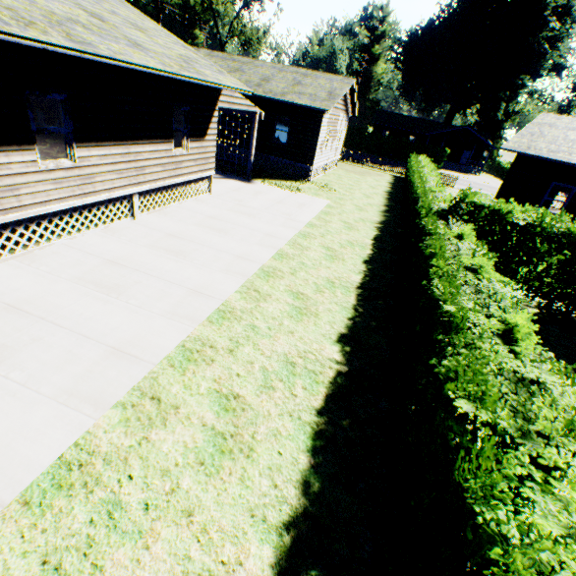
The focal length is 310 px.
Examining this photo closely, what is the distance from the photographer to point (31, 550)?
3.21 metres

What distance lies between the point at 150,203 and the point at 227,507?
11.7 metres

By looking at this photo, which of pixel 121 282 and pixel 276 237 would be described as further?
pixel 276 237

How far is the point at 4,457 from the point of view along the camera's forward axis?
3.90 metres

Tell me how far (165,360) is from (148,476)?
2.11 metres

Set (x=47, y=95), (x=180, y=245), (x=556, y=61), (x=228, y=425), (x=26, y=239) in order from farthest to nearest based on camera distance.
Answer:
(x=556, y=61)
(x=180, y=245)
(x=26, y=239)
(x=47, y=95)
(x=228, y=425)

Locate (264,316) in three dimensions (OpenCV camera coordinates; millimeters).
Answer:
(-547, 675, 7500)

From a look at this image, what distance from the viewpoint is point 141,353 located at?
5779mm

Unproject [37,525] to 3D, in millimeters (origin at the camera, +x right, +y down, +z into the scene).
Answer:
(-2719, 2585, 3392)

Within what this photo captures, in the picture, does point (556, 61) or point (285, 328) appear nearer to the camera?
point (285, 328)

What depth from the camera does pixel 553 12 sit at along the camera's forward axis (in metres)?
47.9

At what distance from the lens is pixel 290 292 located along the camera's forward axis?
8.67 m

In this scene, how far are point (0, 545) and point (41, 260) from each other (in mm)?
6433

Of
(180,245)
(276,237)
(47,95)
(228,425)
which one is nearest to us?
(228,425)

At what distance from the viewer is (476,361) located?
357cm

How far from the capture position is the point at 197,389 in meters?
5.31

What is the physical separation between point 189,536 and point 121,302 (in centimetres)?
495

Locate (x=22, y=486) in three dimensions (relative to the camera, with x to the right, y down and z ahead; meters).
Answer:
(-3.12, 2.33, 3.67)

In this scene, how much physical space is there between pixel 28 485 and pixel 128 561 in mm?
1557

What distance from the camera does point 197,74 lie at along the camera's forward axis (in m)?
10.2

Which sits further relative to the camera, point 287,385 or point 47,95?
point 47,95

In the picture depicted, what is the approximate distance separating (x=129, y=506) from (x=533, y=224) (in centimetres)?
1201

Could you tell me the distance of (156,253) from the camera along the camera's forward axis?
9204mm
